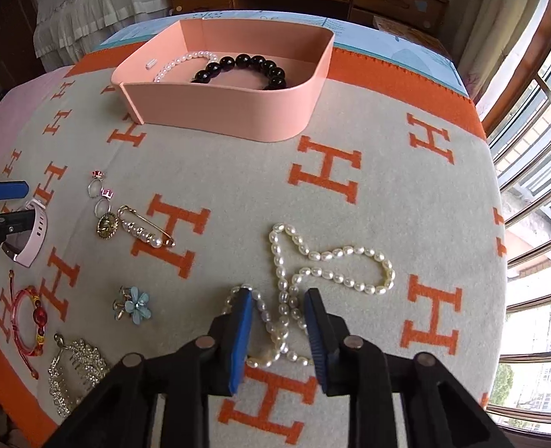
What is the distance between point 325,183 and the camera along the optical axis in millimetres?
155

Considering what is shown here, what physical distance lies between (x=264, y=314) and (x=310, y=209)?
0.068m

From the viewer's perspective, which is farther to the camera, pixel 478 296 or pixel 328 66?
pixel 328 66

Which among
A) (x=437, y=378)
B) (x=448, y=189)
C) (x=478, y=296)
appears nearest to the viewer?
(x=437, y=378)

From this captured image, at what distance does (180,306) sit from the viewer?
126mm

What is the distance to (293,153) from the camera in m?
0.165

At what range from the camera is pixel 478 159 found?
0.168 metres

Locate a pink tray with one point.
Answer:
(229, 112)

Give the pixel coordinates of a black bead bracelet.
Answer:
[244,63]

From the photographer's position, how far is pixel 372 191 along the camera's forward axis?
0.153 meters

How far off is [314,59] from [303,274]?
0.684 feet

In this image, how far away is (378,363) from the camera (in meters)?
0.064

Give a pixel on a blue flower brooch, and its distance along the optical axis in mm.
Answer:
[134,303], 117 mm

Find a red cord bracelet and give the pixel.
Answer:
[33, 316]

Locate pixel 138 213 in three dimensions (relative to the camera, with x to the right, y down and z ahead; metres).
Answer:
(-0.093, -0.007, 0.148)

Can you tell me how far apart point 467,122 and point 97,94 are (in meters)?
0.439

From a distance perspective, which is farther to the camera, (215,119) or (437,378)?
(215,119)

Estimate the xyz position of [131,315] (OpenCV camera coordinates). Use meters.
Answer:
(-0.082, 0.051, 0.115)

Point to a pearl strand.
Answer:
(180, 59)

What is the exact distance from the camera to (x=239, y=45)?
21.3 cm

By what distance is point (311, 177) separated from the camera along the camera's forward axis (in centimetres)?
15.7

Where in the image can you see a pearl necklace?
(334,264)

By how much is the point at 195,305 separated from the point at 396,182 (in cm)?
15.3
